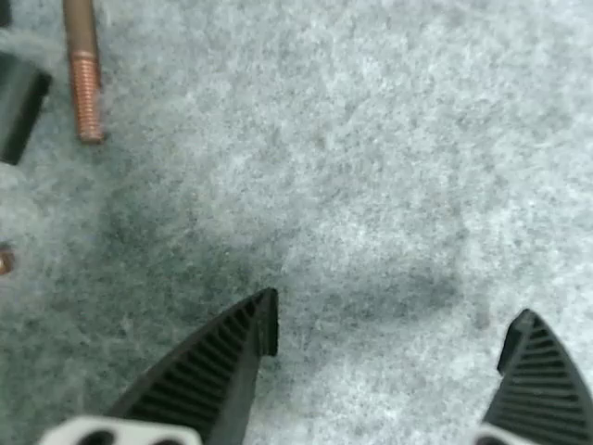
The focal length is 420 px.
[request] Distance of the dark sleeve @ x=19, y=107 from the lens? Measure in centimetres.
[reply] 13.4
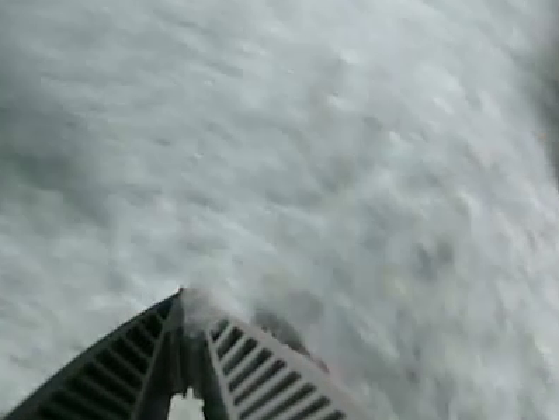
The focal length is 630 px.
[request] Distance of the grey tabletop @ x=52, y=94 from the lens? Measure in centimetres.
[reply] 15.8
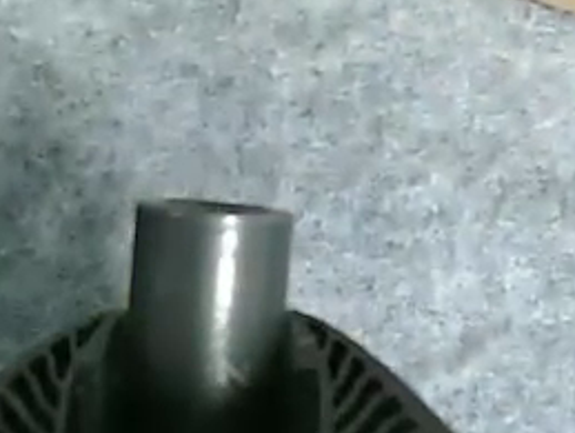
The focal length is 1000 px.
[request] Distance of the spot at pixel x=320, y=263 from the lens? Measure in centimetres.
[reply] 18.8
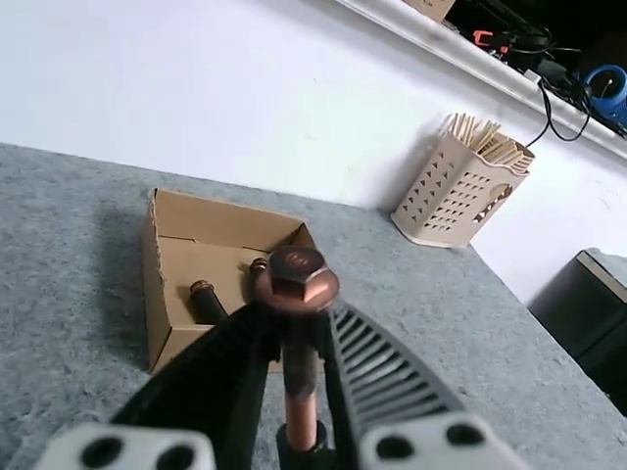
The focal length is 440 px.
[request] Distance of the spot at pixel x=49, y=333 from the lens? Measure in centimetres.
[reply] 29.3
